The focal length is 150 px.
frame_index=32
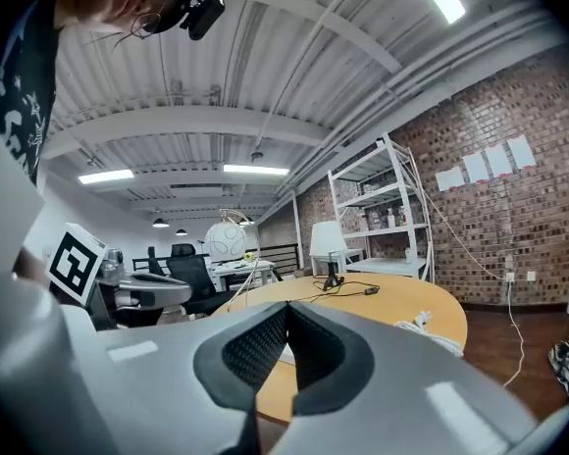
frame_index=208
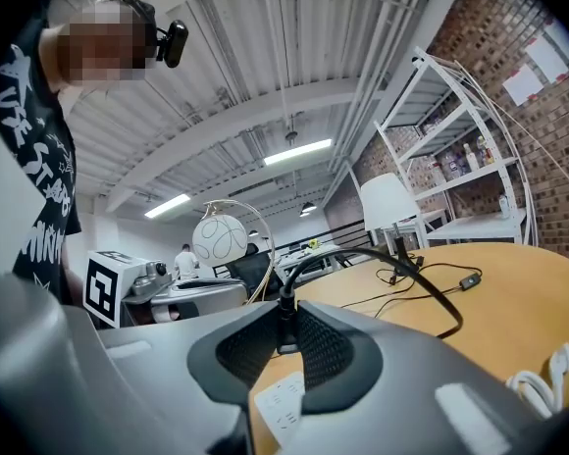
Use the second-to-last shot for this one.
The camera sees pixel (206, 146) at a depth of 2.3m.
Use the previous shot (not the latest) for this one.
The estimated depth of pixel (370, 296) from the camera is 0.5m.
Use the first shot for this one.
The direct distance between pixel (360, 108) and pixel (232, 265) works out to 2.6m.
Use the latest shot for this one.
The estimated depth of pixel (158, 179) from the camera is 2.3m.
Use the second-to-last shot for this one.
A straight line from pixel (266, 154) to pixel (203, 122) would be 1.5m long.
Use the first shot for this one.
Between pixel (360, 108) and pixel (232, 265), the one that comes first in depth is pixel (360, 108).
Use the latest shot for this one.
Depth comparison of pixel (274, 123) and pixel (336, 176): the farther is pixel (336, 176).
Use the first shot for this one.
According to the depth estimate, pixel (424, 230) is 1.2m from the camera.
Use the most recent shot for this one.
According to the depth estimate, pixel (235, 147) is 2.4m from the camera.
